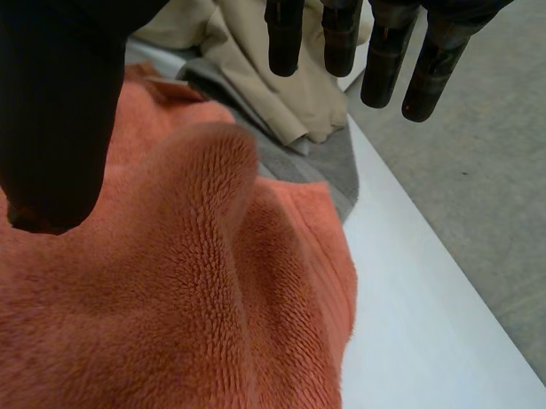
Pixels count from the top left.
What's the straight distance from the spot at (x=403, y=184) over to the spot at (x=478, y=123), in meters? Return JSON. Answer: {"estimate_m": 0.165}
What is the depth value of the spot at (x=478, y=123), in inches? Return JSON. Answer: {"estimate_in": 23.7}
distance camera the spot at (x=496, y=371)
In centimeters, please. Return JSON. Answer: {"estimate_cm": 38.7}
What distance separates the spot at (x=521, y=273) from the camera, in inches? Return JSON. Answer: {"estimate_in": 20.0}
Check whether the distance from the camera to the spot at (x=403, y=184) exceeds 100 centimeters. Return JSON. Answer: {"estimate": false}
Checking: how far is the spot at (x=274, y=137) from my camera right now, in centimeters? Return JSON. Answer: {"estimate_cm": 38.9}
